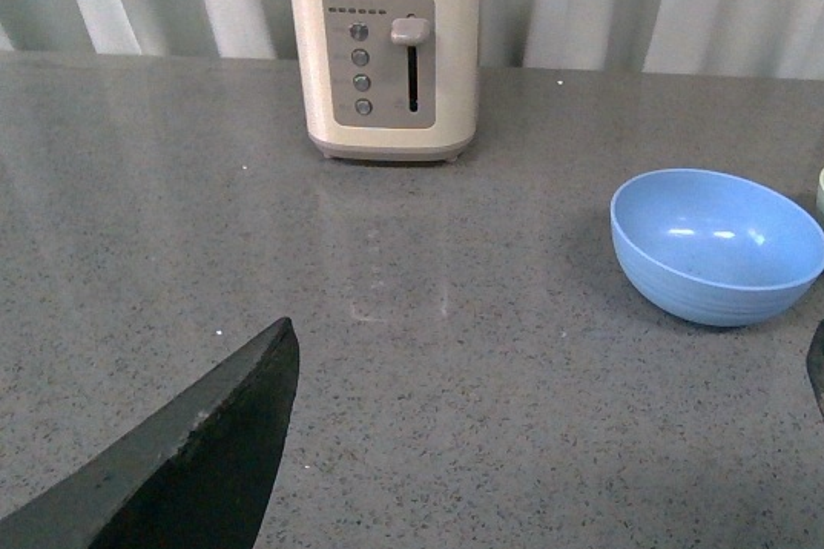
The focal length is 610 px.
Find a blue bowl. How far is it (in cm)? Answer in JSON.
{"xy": [711, 243], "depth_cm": 43.9}
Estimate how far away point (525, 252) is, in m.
0.444
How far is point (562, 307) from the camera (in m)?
0.395
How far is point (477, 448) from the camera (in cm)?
30.4
